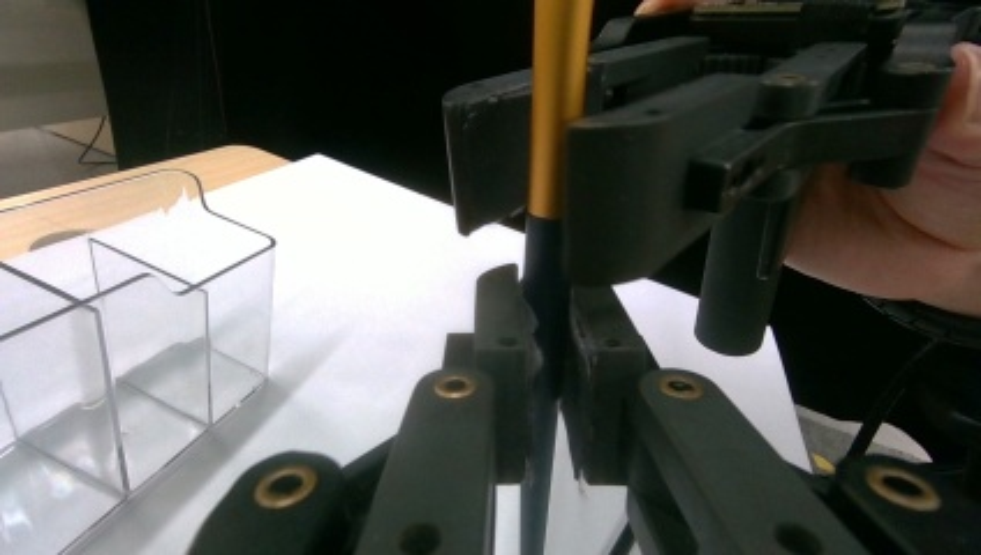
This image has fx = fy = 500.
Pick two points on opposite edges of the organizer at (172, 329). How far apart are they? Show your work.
Real size ≈ 12.9 cm
Edge pixels: (137, 179), (137, 489)
Apparent size = 489 - 179 = 310 px
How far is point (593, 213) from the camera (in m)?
0.07
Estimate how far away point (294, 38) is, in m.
0.98
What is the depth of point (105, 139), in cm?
155.3
